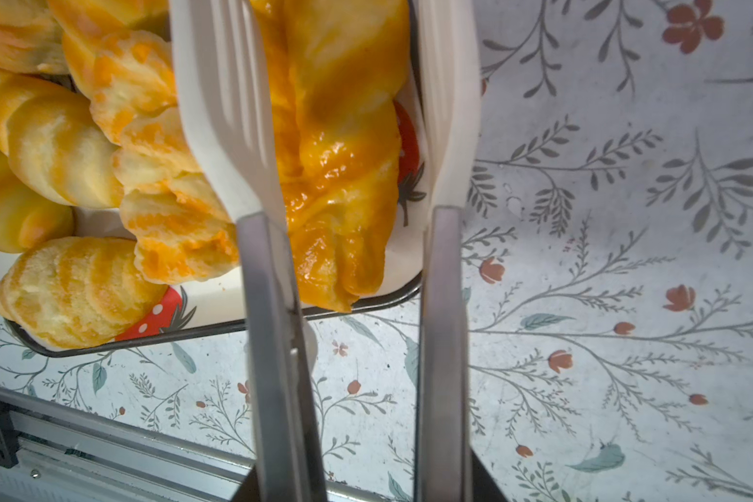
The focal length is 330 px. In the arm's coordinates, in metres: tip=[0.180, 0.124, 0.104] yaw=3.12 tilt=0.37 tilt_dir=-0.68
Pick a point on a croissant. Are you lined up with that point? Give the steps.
Croissant: pixel (44, 130)
Going straight down, the gripper lands at: (415, 312)
Offset right in the image ~ -0.199 m
Offset up in the image ~ 0.092 m
Image right, in the arm's axes = (cos(yaw), sin(yaw)) = (cos(3.12), sin(3.12)) = (-1.000, 0.022)
Image up, in the arm's axes = (-sin(yaw), cos(yaw)) = (-0.022, -1.000)
Move = offset right * image right + offset up * image up = -0.199 * (-1.000, 0.022) + 0.092 * (-0.022, -1.000) = (0.197, -0.096) m
New position = tip + move = (0.180, 0.124) + (0.197, -0.096) = (0.377, 0.028) m
Distance to move = sqrt(0.197**2 + (-0.096)**2) = 0.219 m
Lined up (within 0.02 m)? 0.219 >= 0.02, so no
